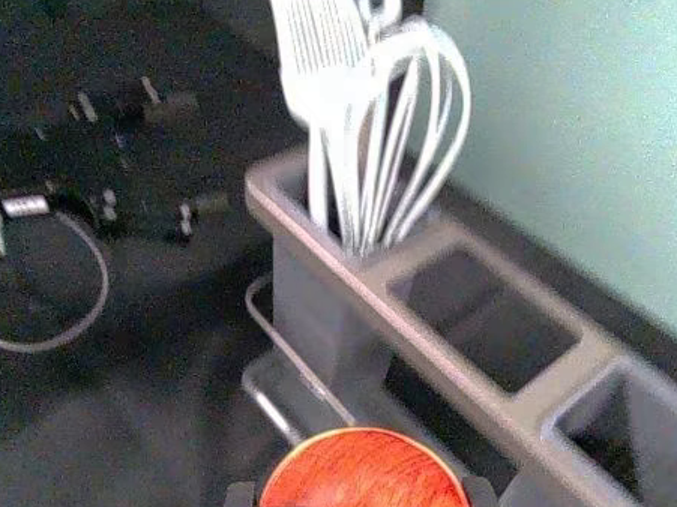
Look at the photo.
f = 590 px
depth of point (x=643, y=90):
69.2 cm
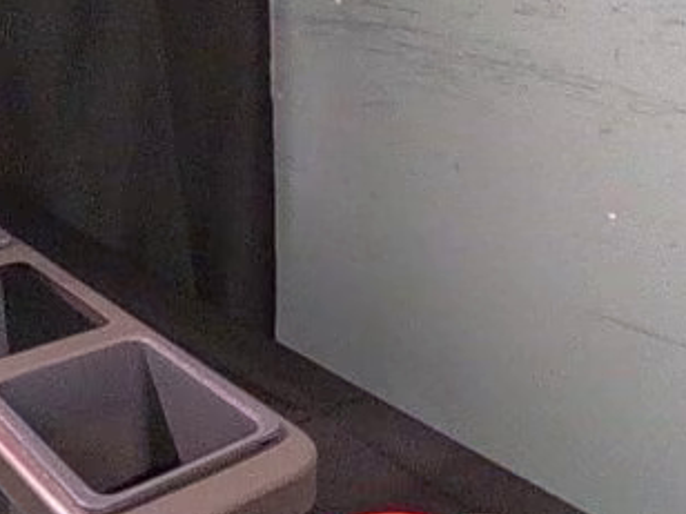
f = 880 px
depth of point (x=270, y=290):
105.7 cm
